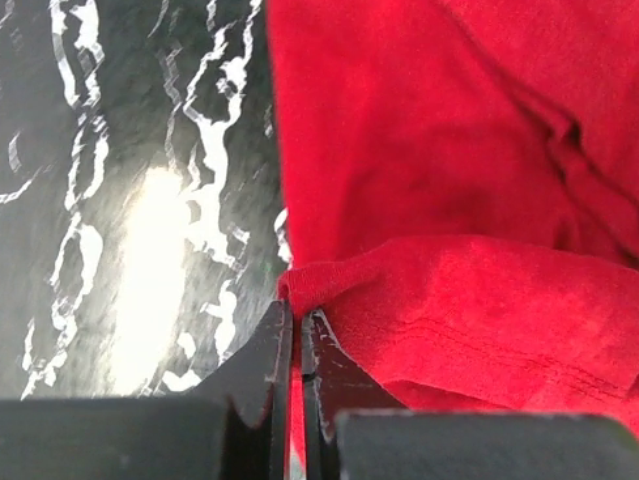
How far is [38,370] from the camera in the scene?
25.2 cm

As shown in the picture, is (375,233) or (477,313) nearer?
(477,313)

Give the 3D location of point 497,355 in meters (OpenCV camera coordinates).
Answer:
(0.061, 0.039, 0.175)

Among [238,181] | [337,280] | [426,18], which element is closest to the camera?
[337,280]

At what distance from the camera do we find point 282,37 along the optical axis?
21.4 cm

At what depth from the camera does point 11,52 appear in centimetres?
21.8

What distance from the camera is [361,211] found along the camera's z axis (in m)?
0.23

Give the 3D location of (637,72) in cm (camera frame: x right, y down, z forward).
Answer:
(13.1, -6.9, 21.4)

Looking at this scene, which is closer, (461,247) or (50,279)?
(461,247)

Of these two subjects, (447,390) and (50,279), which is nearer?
(447,390)

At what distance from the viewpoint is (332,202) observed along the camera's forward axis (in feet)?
0.74

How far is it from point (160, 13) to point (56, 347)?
16.6 centimetres

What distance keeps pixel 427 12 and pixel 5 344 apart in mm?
252

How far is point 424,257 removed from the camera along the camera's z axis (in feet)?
0.52

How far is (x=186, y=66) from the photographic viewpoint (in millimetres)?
222

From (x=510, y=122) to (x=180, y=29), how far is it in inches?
5.77

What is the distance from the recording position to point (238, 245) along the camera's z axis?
0.791ft

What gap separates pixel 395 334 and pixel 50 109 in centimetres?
18.0

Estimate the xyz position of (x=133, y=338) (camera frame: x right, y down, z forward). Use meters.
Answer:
(-0.092, 0.049, 0.250)

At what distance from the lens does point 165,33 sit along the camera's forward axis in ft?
0.72

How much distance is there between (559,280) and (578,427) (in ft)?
0.47

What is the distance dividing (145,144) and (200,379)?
0.549 feet

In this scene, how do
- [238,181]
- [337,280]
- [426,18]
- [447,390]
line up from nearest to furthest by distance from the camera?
1. [337,280]
2. [447,390]
3. [426,18]
4. [238,181]
